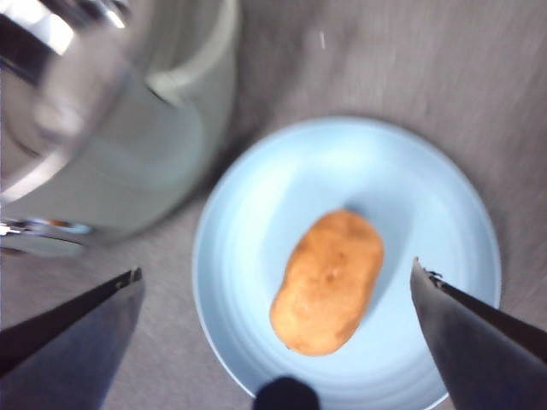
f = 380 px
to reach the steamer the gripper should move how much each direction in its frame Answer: left: 6.3 cm; up: 3.2 cm; forward: 11.1 cm
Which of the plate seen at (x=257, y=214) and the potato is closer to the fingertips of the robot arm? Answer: the potato
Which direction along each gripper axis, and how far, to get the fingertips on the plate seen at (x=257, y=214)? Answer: left: 1.7 cm; down: 4.1 cm; forward: 15.3 cm
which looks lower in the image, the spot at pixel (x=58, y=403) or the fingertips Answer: the spot at pixel (x=58, y=403)
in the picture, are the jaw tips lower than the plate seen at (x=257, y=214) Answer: yes
